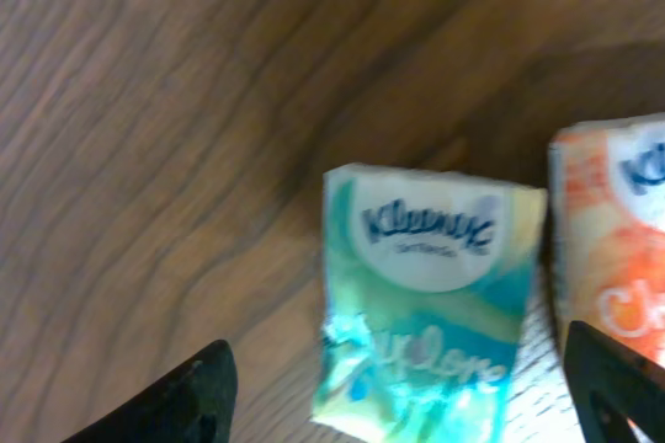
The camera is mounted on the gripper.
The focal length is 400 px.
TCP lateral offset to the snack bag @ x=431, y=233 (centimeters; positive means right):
+1.0
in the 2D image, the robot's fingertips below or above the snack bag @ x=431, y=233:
below
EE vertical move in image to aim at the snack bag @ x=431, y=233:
up
